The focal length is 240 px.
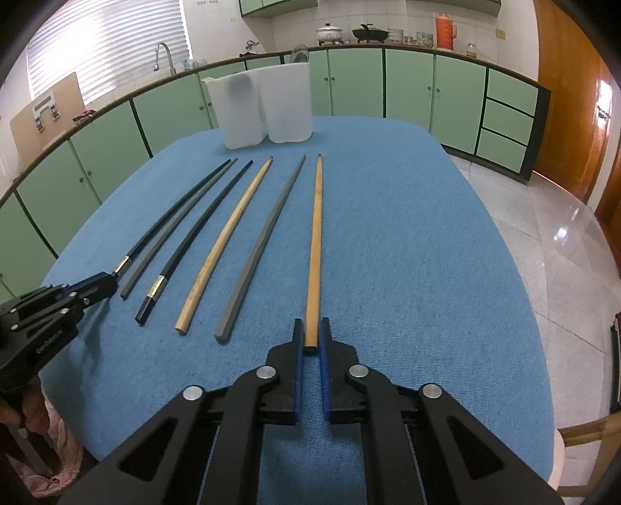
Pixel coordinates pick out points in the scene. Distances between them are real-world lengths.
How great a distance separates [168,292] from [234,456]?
0.477ft

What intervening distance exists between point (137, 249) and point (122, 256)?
25 millimetres

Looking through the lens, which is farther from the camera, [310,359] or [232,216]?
[232,216]

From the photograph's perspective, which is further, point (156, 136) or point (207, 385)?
point (156, 136)

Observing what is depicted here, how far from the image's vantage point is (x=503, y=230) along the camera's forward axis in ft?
2.83

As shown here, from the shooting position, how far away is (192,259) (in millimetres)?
174

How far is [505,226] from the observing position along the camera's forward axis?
88.3cm

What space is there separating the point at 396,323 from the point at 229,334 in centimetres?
9.5

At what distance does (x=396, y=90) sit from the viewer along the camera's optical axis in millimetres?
1304

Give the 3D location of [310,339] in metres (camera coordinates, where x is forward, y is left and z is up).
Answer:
(0.117, 0.000, -0.038)

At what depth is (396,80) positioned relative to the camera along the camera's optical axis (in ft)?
4.05

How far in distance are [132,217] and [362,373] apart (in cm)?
31.8

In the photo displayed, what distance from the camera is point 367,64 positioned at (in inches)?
49.27

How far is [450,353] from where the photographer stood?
10.6 cm

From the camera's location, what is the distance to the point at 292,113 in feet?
0.94

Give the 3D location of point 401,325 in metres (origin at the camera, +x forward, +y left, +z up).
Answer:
(0.122, -0.050, -0.033)

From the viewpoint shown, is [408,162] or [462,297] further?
[408,162]

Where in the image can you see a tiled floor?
[562, 241]
